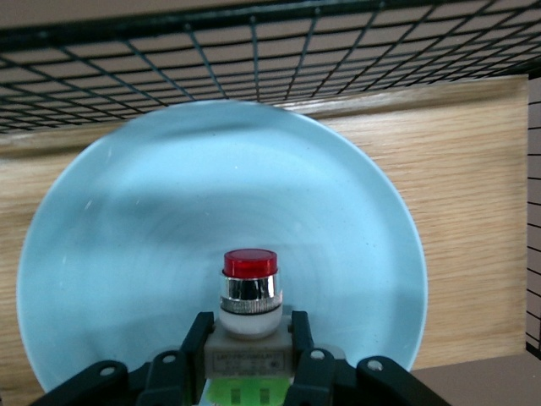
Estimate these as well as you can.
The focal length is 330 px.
> Check if the spot at pixel <301, 17> is closer to camera than the spot at pixel <290, 231>. (Y/N)
Y
> Along the viewing direction, how far away is the spot at pixel <448, 191>?
~16.2 centimetres
> Is the spot at pixel <510, 183> more distant from the camera than 30 centimetres? (Y/N)
N
